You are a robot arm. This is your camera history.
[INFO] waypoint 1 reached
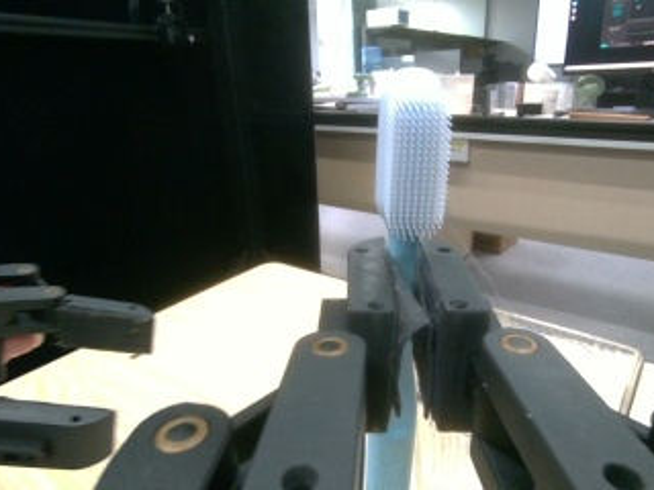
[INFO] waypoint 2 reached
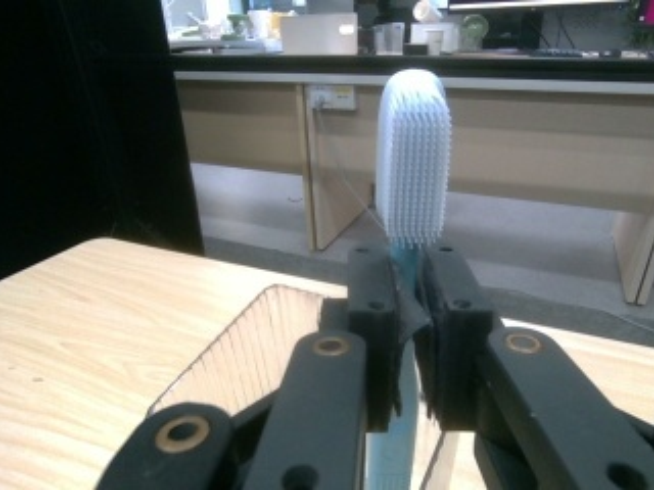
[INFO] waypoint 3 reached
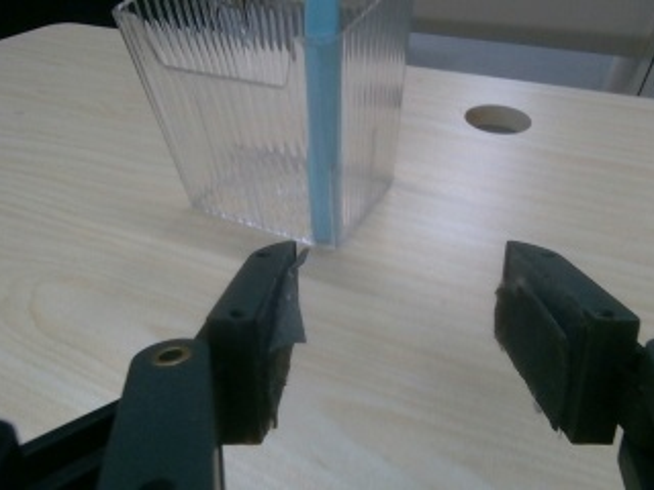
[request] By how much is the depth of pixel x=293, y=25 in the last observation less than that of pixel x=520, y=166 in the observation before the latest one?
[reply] 41.9 inches
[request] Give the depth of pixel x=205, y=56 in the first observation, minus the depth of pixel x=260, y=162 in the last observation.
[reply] 46.8 inches
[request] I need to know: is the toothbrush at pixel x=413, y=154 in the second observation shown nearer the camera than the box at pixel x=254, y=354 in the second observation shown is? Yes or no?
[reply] Yes
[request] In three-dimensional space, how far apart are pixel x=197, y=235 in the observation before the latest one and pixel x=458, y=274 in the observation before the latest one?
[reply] ~53.9 inches
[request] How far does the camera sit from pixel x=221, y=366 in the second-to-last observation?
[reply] ~8.1 inches
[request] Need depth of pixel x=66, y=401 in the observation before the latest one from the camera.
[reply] ~13.0 inches
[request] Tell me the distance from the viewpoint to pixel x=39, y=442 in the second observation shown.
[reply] ~11.8 inches
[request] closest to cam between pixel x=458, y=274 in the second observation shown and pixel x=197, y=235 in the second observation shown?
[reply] Pixel x=458, y=274 in the second observation shown
